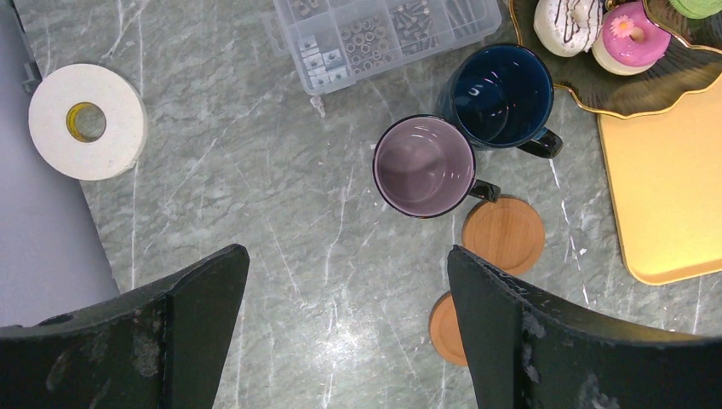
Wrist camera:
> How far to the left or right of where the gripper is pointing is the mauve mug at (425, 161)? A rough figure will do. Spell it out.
right by seventy-four millimetres
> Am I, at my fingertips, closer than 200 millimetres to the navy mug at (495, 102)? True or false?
false
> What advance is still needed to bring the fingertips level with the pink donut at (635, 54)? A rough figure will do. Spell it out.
two hundred sixty-two millimetres
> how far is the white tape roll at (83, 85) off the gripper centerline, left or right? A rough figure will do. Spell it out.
left by two hundred eighty-seven millimetres
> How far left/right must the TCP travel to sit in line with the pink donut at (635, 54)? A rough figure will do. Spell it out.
right by two hundred seventy-four millimetres
